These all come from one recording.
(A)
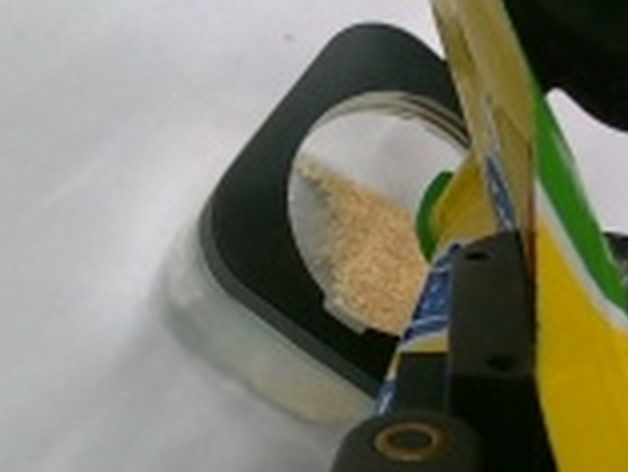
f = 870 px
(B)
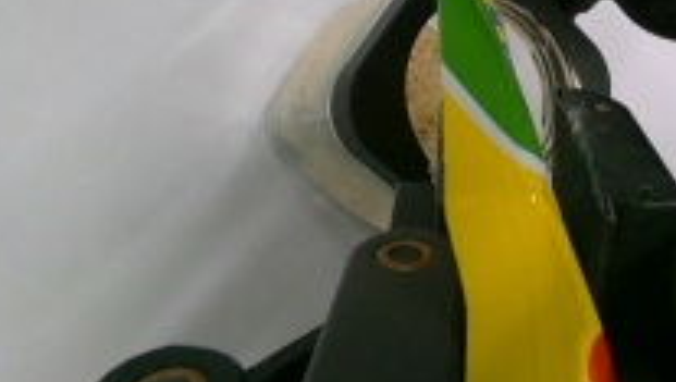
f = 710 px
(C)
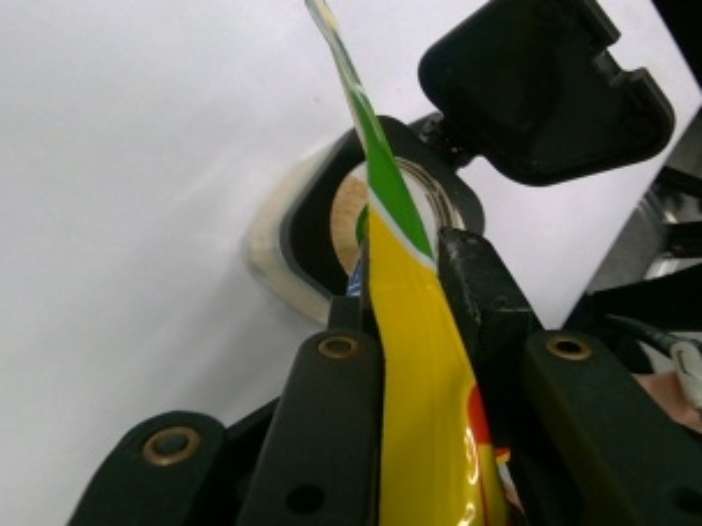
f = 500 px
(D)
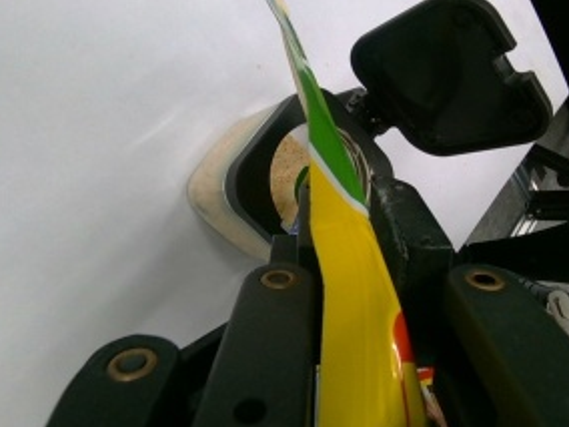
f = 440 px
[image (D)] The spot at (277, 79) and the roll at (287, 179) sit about 4.5 in from each other.
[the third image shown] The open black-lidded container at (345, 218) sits 7.4 in from the camera.
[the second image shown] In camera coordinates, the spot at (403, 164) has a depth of 7.3 in.
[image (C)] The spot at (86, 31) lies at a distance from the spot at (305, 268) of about 6.1 in.
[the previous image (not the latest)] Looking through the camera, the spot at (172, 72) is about 9.5 in away.
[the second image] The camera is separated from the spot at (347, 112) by 7.2 in.
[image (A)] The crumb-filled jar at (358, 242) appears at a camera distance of 10.7 in.
